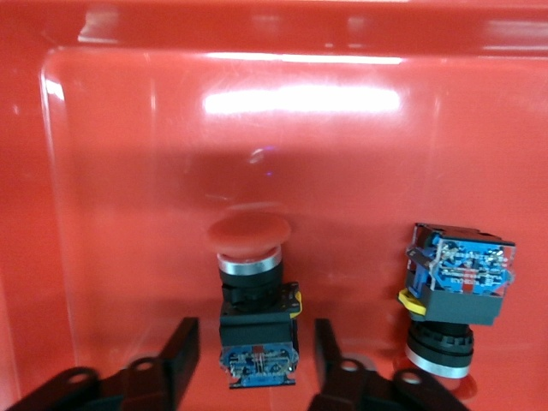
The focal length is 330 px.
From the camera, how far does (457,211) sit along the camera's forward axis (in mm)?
163

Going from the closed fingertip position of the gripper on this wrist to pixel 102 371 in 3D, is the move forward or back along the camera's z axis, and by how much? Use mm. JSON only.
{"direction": "forward", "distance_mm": 19}

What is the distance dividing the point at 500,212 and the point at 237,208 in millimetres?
130

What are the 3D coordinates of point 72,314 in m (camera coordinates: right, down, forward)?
(-0.109, 0.056, 0.175)

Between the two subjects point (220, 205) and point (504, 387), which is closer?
point (220, 205)

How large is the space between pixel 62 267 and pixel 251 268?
0.342 ft

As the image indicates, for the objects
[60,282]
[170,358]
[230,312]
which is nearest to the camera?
[170,358]

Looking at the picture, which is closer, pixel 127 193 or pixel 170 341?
pixel 170 341

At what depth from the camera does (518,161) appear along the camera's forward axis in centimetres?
15.7

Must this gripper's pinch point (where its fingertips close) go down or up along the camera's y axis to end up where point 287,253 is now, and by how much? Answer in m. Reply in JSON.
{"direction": "up", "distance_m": 0.040}

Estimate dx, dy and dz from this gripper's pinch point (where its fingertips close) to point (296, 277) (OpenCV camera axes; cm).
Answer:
(2.1, -2.7, 0.7)

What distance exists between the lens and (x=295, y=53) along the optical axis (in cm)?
14.7

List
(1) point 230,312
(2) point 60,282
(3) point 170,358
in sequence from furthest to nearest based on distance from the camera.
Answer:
(2) point 60,282, (1) point 230,312, (3) point 170,358

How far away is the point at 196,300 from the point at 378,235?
0.327ft

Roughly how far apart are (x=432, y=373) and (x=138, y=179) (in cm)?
16.6

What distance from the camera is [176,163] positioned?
0.520 ft

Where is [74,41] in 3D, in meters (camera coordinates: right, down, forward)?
(-0.088, -0.073, 0.143)

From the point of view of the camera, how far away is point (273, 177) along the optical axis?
0.160 metres

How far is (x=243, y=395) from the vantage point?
188mm

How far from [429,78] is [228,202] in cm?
10.9

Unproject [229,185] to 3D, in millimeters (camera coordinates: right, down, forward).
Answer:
(-23, -12, 161)

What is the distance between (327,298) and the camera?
6.85 inches

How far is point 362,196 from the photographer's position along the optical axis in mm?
162

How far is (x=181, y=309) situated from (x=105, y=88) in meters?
0.115

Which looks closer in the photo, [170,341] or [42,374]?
[170,341]

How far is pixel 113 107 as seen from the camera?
15.2 cm

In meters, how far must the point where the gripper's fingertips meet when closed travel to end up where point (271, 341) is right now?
0.019
